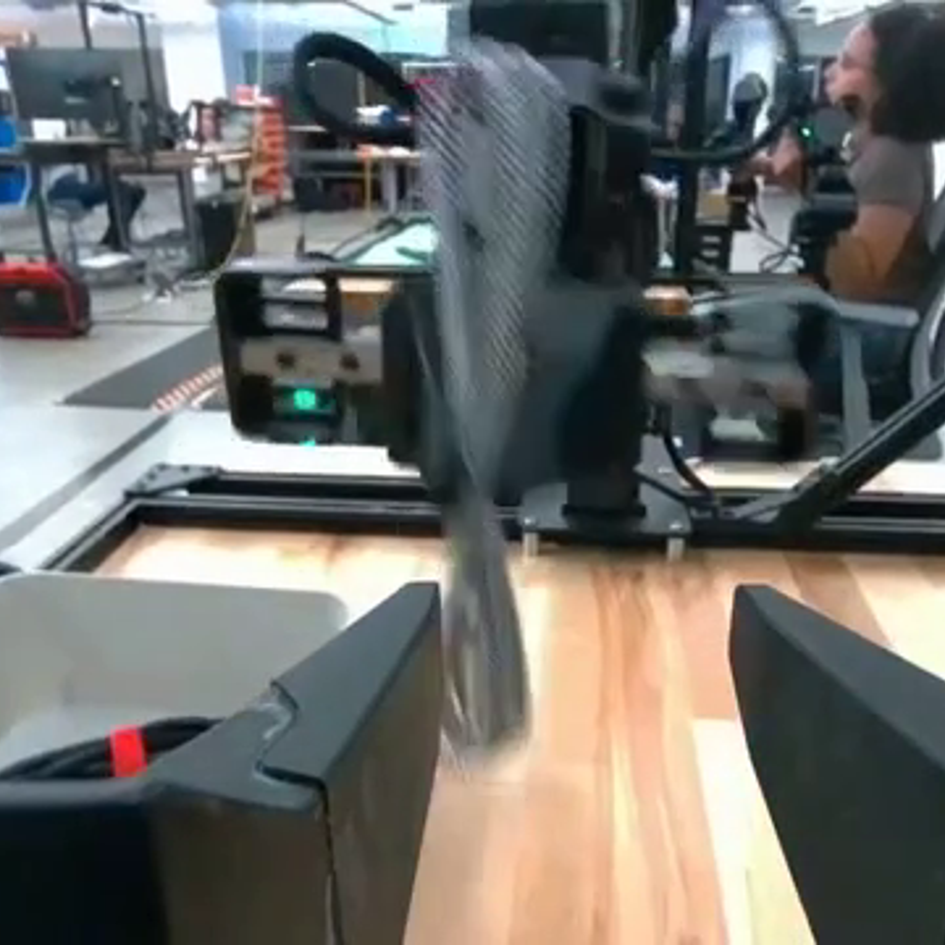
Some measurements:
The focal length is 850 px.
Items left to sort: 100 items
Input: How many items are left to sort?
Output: 100 items
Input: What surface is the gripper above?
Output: A light wooden tabletop
Input: Up or down, and how much, to bring the fingers in line with the bin at (53, 668) in the wrist camera picture (meters)?
Output: down: 0.187 m
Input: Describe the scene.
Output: Two dark gripper fingers are open over a light wooden tabletop, with a blurry grey, mesh-textured object between them. A pale bin holding a black cable with a red band is on the left. Behind the table are black robotic equipment, desks and a person with dark hair seated on the right.
Input: How should I move, left or right, to get my gripper in line with the bin at (53, 668)?
Output: left
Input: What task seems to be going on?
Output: A gripper seems to be handling or dropping a grey, mesh-textured object near a bin.
